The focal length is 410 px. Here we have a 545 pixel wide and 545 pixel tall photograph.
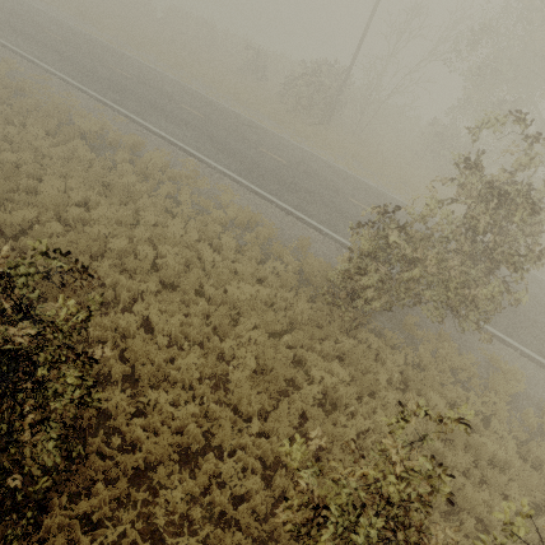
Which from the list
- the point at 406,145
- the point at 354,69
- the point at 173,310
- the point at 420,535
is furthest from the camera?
the point at 354,69

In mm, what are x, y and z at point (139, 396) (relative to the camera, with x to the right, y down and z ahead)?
(-2564, 2402, 7868)

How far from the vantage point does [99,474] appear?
654 cm

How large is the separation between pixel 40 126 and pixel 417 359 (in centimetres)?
1446

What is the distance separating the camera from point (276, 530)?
21.7ft

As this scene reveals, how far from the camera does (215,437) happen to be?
7566 millimetres

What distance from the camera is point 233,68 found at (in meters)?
32.6

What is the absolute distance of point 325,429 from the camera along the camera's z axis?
799 centimetres

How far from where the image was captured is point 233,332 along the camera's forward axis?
9.75 metres

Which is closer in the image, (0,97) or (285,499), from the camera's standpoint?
(285,499)

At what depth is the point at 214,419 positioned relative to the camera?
7.96m

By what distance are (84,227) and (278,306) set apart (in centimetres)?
543

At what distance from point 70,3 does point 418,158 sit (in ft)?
93.8

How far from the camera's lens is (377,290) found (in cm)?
1065

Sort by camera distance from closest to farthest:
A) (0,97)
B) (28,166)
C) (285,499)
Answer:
(285,499)
(28,166)
(0,97)

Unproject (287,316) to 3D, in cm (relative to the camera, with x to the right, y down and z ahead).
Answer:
(40, 120, 1101)

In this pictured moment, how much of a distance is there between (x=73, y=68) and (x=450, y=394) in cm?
2173

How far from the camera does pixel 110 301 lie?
9448 millimetres

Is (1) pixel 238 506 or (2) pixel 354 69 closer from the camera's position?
(1) pixel 238 506

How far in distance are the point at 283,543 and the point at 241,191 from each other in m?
12.2

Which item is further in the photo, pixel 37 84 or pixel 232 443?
pixel 37 84

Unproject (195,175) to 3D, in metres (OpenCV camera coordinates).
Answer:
(-2.86, -3.62, 15.35)

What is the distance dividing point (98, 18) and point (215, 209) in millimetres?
24306
